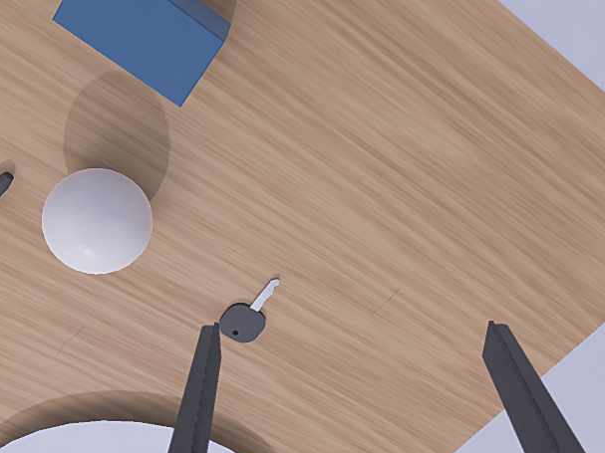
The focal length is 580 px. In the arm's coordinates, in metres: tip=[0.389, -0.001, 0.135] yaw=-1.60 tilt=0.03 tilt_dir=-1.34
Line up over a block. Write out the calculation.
Block: pixel (151, 38)
Going straight down, the gripper lands at: (304, 102)
Offset right in the picture: about -0.069 m
Offset up in the picture: about 0.042 m
Picture right, in the arm's axes = (cos(yaw), sin(yaw)) = (cos(-1.60), sin(-1.60)) = (-0.029, -1.000)
Picture up, in the arm's axes = (-sin(yaw), cos(yaw)) = (1.000, -0.029)
Move = offset right * picture right + offset up * picture up = -0.069 * (-0.029, -1.000) + 0.042 * (1.000, -0.029) = (0.044, 0.068) m
Goal = tip + move = (0.389, -0.001) + (0.044, 0.068) = (0.433, 0.067) m
Length of the move = sqrt(0.044^2 + 0.068^2) = 0.081 m
Already lined up (within 0.02 m)? 0.081 >= 0.02, so no
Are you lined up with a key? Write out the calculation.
Key: pixel (246, 317)
Going straight down, the gripper lands at: (304, 102)
Offset right in the picture: about -0.037 m
Offset up in the picture: about -0.139 m
Picture right, in the arm's axes = (cos(yaw), sin(yaw)) = (cos(-1.60), sin(-1.60)) = (-0.029, -1.000)
Picture up, in the arm's axes = (-sin(yaw), cos(yaw)) = (1.000, -0.029)
Move = offset right * picture right + offset up * picture up = -0.037 * (-0.029, -1.000) + (-0.139) * (1.000, -0.029) = (-0.138, 0.041) m
Goal = tip + move = (0.389, -0.001) + (-0.138, 0.041) = (0.251, 0.040) m
Length of the move = sqrt((-0.138)^2 + 0.041^2) = 0.144 m
Lined up (within 0.02 m)? 0.144 >= 0.02, so no
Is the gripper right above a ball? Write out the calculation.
Ball: pixel (97, 221)
Going straight down, the gripper lands at: (304, 102)
Offset right in the picture: about -0.105 m
Offset up in the picture: about -0.043 m
Picture right, in the arm's axes = (cos(yaw), sin(yaw)) = (cos(-1.60), sin(-1.60)) = (-0.029, -1.000)
Picture up, in the arm's axes = (-sin(yaw), cos(yaw)) = (1.000, -0.029)
Move = offset right * picture right + offset up * picture up = -0.105 * (-0.029, -1.000) + (-0.043) * (1.000, -0.029) = (-0.040, 0.106) m
Goal = tip + move = (0.389, -0.001) + (-0.040, 0.106) = (0.349, 0.105) m
Length of the move = sqrt((-0.040)^2 + 0.106^2) = 0.113 m
Lined up (within 0.02 m)? 0.113 >= 0.02, so no
